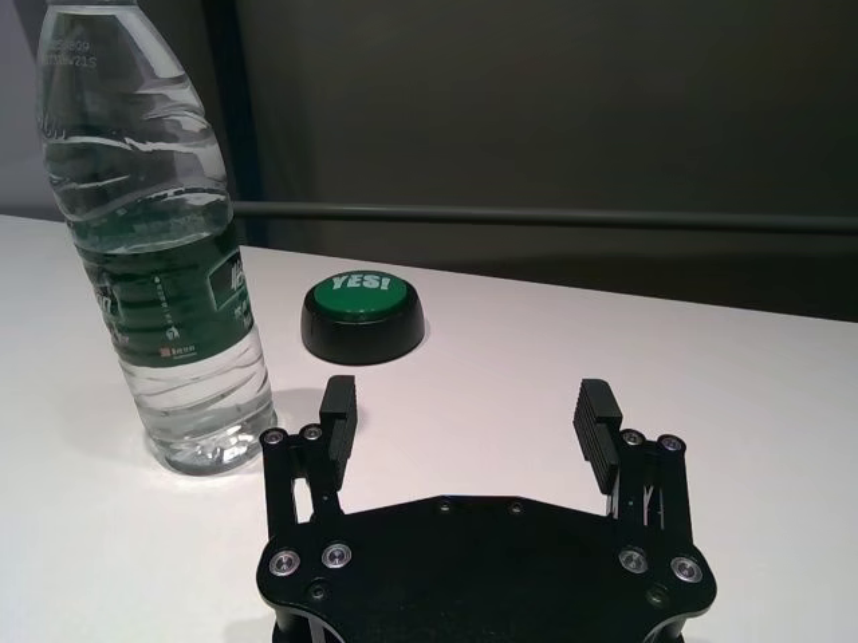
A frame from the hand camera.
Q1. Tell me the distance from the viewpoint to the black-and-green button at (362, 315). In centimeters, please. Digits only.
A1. 34.1

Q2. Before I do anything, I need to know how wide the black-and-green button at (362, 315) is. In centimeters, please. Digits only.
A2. 8.1

